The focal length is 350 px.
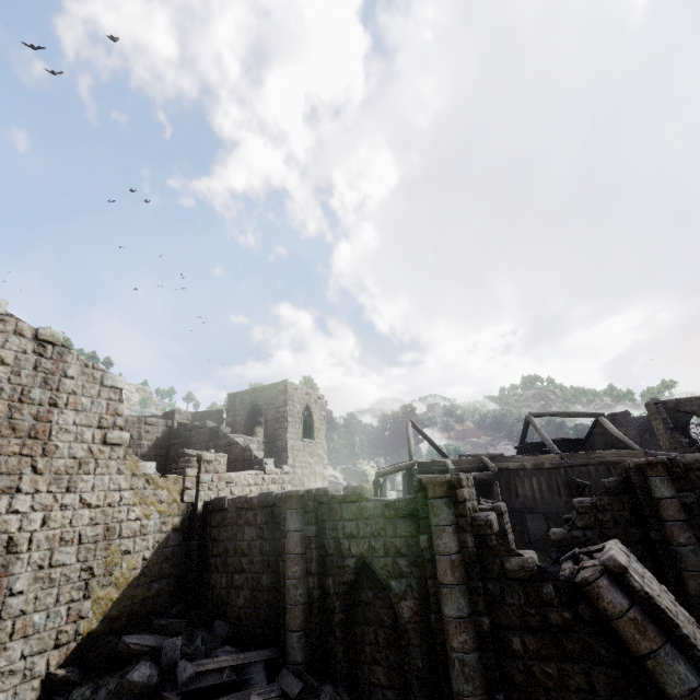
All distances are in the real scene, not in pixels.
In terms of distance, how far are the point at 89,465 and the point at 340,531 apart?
8.01m

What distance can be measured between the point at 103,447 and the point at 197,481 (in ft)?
11.9

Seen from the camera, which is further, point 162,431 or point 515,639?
point 162,431

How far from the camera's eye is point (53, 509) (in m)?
9.80

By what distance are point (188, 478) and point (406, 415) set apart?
60.9m

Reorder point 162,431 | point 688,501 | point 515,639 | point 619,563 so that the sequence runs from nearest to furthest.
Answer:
point 619,563 < point 515,639 < point 688,501 < point 162,431

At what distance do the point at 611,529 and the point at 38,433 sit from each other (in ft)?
57.6

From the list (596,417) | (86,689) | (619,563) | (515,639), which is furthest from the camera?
(596,417)

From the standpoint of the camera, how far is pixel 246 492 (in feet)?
51.9

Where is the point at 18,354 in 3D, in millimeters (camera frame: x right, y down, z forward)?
(-9499, 141, 10016)

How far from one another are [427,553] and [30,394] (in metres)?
11.8

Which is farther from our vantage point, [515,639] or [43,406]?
[43,406]

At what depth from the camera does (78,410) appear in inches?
431

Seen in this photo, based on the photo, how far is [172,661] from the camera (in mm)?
9273

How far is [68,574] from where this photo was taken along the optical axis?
9727 millimetres

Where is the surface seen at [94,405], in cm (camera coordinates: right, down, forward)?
(-832, 180, 1140)

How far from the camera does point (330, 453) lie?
223 feet

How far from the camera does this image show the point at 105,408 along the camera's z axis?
38.2 ft

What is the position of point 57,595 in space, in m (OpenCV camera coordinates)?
(-7.87, 6.60, 9.41)

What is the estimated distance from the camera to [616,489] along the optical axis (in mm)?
11344

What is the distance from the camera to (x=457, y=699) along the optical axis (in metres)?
7.42

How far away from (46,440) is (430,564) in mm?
11169
